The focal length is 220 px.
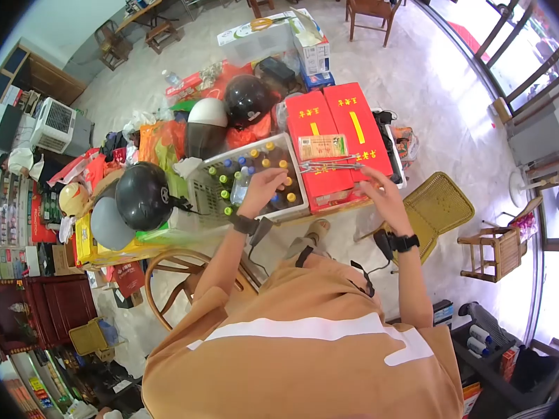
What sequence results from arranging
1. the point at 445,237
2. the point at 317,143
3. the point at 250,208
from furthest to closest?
1. the point at 445,237
2. the point at 317,143
3. the point at 250,208

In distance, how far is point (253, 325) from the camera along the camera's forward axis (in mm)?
244

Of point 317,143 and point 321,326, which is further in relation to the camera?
point 317,143

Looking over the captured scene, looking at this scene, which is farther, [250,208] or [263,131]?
[263,131]

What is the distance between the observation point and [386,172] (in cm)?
54.5

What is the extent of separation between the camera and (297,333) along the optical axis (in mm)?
238

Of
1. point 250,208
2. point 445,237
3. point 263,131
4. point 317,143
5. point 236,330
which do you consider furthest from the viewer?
point 445,237

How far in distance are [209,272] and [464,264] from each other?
1.86 meters

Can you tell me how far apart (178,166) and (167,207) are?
24.7cm

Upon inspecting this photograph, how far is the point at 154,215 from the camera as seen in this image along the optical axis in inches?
25.00

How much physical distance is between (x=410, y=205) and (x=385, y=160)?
0.76 metres

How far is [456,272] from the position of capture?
4.134 feet

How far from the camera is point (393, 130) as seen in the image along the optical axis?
1310mm

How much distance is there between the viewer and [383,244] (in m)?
0.42

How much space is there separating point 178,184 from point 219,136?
12.10 inches

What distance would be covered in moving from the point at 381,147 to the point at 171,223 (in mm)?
739

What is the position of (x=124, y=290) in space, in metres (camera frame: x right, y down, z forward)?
(-1.296, 0.661, 1.343)

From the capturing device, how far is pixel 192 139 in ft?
2.79

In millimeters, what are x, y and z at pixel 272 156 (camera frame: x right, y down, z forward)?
(-30, -230, 916)

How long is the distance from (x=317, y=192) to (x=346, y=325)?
0.38 metres

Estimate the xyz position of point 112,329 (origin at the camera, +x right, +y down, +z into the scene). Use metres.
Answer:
(-2.012, 1.405, 1.661)

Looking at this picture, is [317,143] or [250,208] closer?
[250,208]

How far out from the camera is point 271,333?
9.18 inches
